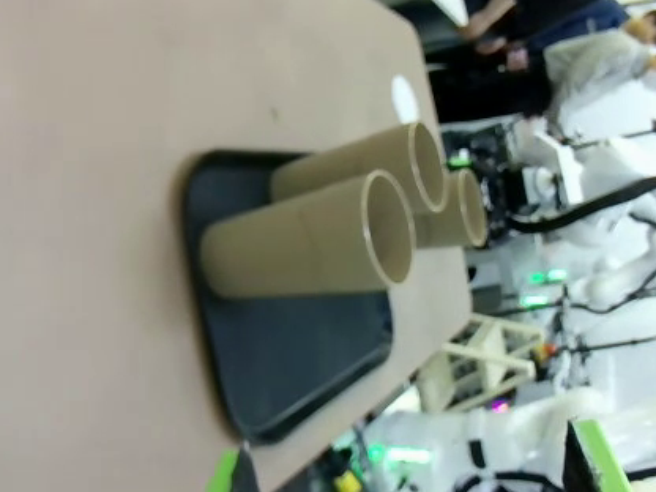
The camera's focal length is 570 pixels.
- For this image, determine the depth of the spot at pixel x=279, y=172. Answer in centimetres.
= 57
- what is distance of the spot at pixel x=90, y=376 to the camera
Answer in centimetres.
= 36
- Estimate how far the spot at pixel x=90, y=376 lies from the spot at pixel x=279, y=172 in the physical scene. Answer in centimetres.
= 29
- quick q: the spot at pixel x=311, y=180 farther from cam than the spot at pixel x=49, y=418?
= Yes.
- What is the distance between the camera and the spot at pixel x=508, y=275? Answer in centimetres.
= 254
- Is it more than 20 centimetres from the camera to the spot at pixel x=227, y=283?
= Yes.
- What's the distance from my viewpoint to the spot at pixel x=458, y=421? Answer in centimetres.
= 98
